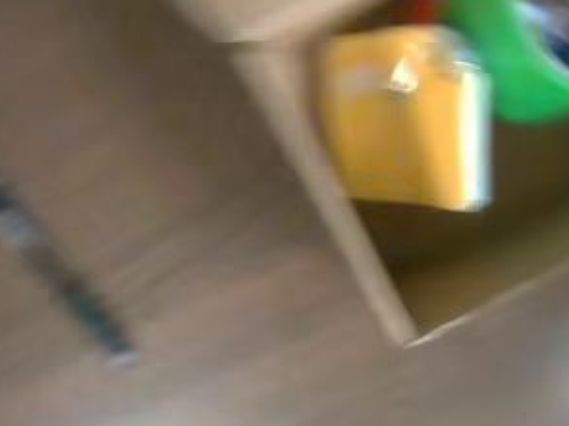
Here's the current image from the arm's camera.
(1) Which is further off, point <436, 309> or point <218, 220>?
Solution: Point <218, 220> is farther.
(2) I'm trying to tell which is farther from the camera, point <469, 16> or point <211, 421>.
Solution: Point <211, 421> is further.
(3) Could you estimate how far point <564, 72> is from the camera?
Solution: 261 millimetres, roughly.
(4) Estimate, in the real 3D scene, the distance from point <211, 421> to point <469, 16>.
Solution: Just about 264 millimetres.
(5) Tell me how far into the scene point <6, 135> sits, measured from the camera.
Solution: The depth is 349 millimetres.
